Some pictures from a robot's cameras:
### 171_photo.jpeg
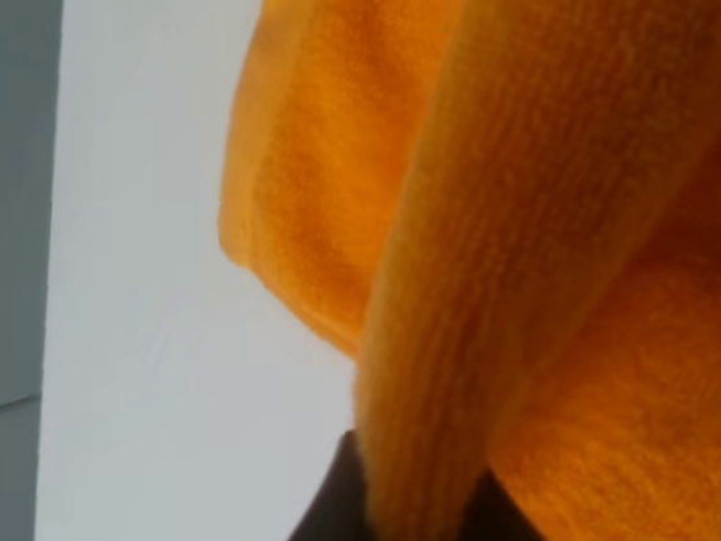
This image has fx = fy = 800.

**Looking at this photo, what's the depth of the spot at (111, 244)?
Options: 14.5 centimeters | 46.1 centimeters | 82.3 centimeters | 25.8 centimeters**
25.8 centimeters

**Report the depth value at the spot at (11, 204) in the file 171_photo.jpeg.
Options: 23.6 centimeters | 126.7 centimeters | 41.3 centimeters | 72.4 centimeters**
41.3 centimeters

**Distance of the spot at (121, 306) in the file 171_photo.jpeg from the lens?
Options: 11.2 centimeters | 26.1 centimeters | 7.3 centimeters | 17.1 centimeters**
26.1 centimeters

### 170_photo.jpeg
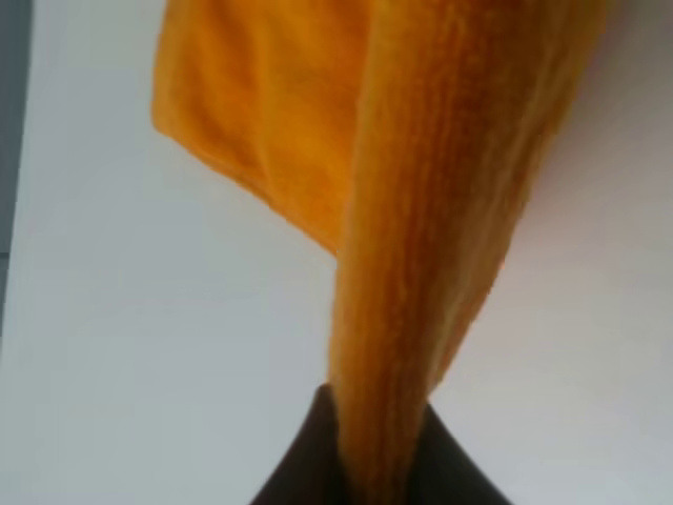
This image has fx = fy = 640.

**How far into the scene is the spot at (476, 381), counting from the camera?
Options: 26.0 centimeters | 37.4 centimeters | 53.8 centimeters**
26.0 centimeters

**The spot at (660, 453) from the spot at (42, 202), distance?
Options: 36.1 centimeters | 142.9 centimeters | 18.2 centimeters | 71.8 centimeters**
36.1 centimeters

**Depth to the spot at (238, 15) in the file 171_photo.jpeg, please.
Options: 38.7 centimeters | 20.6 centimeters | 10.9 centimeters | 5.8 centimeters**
20.6 centimeters

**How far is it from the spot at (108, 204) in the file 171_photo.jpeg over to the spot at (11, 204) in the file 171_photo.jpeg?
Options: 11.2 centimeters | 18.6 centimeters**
18.6 centimeters

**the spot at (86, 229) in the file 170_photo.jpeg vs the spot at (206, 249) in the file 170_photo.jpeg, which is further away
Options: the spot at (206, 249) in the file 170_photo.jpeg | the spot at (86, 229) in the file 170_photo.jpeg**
the spot at (86, 229) in the file 170_photo.jpeg

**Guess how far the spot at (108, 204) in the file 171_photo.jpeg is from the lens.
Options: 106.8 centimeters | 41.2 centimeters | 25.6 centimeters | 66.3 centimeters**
25.6 centimeters

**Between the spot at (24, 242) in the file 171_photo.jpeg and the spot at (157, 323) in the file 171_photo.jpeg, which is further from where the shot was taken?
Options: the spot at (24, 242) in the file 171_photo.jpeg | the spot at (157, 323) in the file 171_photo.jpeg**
the spot at (24, 242) in the file 171_photo.jpeg

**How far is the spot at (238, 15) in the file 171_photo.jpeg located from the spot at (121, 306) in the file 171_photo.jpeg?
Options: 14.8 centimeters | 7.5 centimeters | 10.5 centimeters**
10.5 centimeters

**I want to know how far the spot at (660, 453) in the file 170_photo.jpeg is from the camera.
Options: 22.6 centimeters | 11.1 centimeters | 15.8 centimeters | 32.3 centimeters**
22.6 centimeters

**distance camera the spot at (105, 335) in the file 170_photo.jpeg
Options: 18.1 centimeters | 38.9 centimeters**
38.9 centimeters

